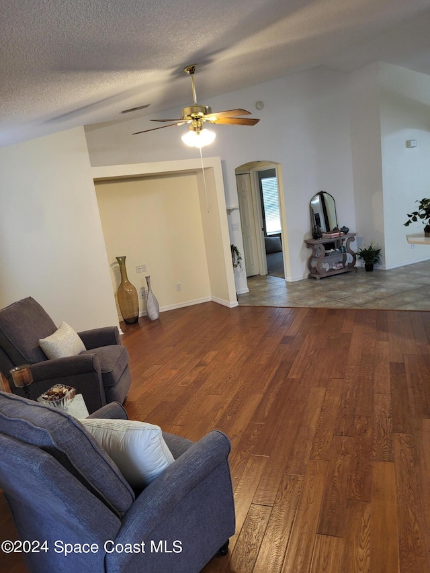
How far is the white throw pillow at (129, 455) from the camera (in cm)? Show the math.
Endpoints: (88, 418), (144, 487)
Real size ≈ 34.8 cm
Apparent size = √((144 - 88)² + (487 - 418)²) = 89 px
Focal length ≈ 410 px
Depth = focal length × real size / apparent size = 410 × 34.8 / 89 = 160.3 cm
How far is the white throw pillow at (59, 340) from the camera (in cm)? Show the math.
Endpoints: (46, 356), (78, 334)
Real size ≈ 31.5 cm
Apparent size = √((78 - 46)² + (356 - 334)²) = 39 px
Depth = focal length × real size / apparent size = 410 × 31.5 / 39 = 331.2 cm
